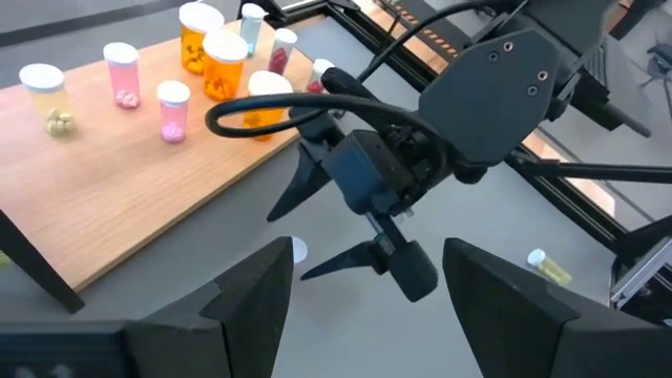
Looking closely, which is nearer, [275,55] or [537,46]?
[537,46]

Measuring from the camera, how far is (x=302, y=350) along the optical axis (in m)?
0.33

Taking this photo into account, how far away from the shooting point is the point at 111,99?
1.122 feet

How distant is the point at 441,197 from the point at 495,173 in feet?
0.53

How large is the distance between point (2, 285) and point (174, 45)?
0.990 feet

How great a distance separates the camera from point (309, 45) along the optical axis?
60.5 cm

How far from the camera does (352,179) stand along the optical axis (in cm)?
22.8

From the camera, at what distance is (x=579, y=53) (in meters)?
0.21

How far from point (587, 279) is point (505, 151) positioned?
1.680 feet

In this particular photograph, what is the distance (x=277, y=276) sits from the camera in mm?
86

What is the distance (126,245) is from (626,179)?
2.244ft

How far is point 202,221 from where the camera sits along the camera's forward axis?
1.181 feet

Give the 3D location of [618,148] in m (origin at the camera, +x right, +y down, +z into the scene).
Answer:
(2.528, -0.400, 3.034)

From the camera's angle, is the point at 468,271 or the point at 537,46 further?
the point at 537,46

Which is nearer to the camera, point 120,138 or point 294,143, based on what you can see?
point 120,138

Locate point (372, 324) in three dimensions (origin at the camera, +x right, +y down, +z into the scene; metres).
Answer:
(0.037, 0.145, 0.372)

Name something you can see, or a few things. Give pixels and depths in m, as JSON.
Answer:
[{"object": "shelf", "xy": [137, 189], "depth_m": 0.305}]

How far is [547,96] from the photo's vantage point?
182 mm
